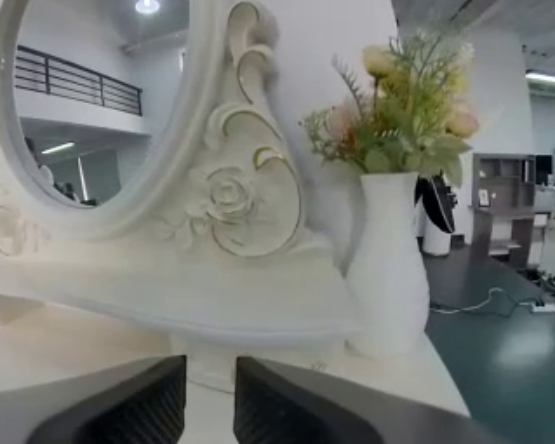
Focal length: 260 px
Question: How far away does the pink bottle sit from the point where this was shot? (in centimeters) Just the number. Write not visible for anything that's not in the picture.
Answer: not visible

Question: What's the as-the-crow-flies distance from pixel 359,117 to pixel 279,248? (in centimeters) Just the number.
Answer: 18.0

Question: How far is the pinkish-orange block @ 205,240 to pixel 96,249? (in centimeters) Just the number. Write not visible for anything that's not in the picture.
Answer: not visible

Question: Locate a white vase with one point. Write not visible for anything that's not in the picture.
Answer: 383,272

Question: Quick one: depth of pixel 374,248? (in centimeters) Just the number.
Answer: 29.9

